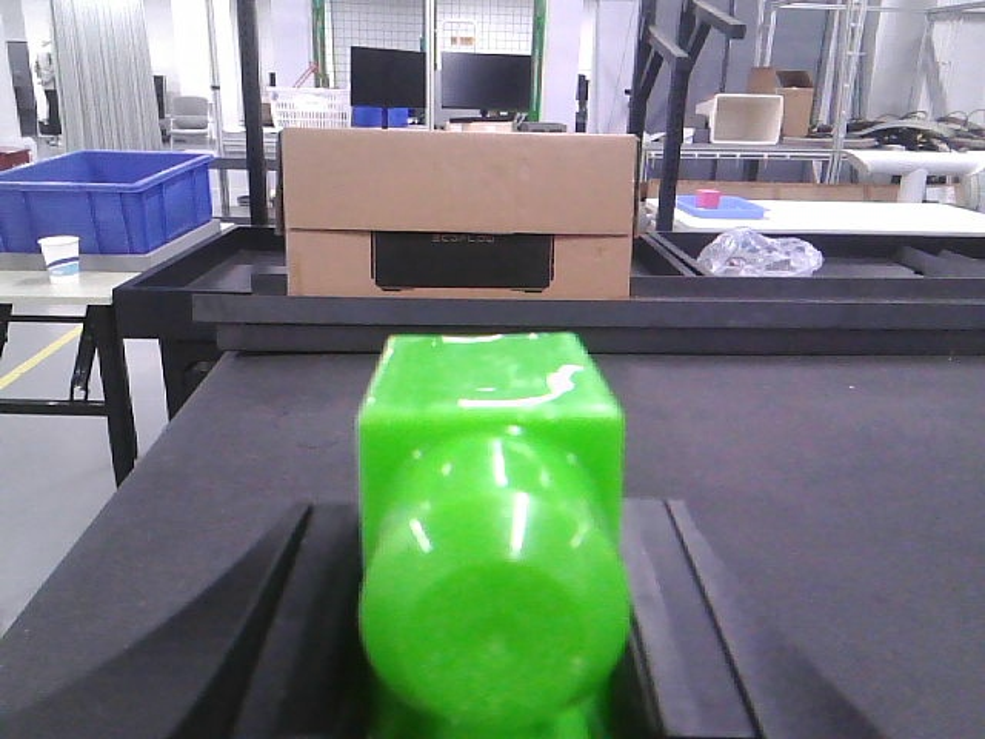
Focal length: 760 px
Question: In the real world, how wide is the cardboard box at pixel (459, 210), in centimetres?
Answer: 20.4 centimetres

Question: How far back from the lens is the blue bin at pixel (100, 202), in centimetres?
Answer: 139.1 centimetres

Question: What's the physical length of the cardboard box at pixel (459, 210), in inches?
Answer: 17.3 inches

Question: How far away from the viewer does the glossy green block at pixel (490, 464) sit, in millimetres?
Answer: 83 millimetres

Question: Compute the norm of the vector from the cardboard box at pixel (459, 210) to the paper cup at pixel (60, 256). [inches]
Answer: 31.7 inches

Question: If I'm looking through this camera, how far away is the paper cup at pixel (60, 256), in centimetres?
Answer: 134.2 centimetres

